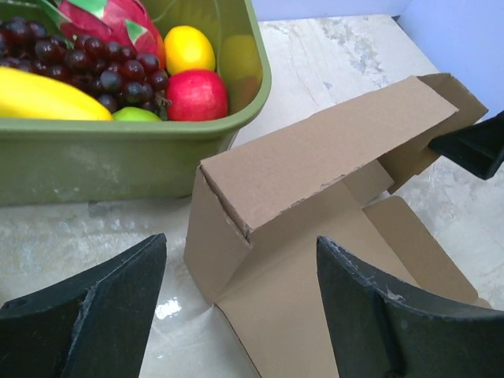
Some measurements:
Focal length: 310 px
which direction does the box near column 302, row 183 need to be dragged to reach the green tub near column 55, row 161, right or left?
left

Is it true that advancing the gripper 0.07 m would make its fingertips overshoot the green tub near column 55, row 161?
No

Advancing 0.035 m: do the gripper fingertips stop short of the box near column 302, row 183?
Yes

